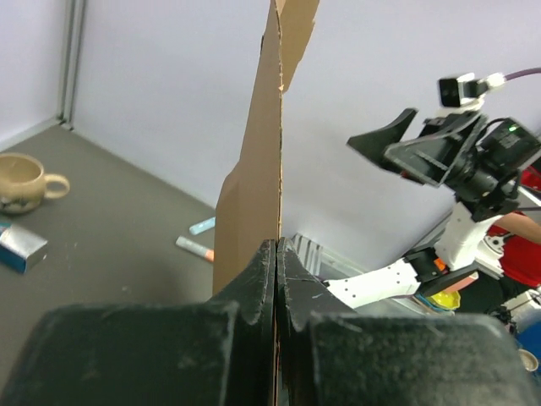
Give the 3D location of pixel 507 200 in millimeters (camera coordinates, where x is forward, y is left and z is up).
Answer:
(484, -345, 5)

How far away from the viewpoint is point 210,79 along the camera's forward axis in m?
0.77

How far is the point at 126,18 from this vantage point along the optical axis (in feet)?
2.38

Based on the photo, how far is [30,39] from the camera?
671 mm

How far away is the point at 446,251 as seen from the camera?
0.66m

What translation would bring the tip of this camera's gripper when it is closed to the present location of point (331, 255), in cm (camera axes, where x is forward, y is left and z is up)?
(83.9, -16.9, -13.4)

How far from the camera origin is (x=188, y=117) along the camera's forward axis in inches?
32.73

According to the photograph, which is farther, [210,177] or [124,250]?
[210,177]

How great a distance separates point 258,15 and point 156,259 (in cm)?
55.1

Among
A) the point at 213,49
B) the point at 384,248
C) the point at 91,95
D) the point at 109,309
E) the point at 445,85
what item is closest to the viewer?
the point at 109,309

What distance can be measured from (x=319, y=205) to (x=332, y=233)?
0.332ft

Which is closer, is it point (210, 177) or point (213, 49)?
point (213, 49)

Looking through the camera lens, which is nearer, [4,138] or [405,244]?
[4,138]

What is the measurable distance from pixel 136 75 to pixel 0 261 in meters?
0.49

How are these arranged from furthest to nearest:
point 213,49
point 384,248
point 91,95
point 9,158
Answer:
point 384,248
point 91,95
point 213,49
point 9,158

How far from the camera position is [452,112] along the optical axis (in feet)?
1.49

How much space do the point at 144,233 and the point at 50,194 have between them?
0.644 feet

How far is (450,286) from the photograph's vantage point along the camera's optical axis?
26.72 inches

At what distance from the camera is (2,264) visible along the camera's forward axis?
0.56m

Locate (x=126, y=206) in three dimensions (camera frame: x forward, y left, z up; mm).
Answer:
(766, 346, -7)

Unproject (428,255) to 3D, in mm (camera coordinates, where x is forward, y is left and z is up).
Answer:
(702, -330, -112)

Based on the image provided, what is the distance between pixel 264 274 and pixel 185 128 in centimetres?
81.5

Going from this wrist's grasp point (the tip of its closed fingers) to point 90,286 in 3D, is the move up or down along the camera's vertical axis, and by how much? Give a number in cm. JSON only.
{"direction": "down", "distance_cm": 13.3}

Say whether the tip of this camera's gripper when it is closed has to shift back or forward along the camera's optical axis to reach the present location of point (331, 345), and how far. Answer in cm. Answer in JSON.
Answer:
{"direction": "back", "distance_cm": 11.8}

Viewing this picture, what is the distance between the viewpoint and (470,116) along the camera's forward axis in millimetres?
393

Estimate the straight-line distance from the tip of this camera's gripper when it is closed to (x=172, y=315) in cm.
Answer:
11.6

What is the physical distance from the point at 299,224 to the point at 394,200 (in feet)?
0.89
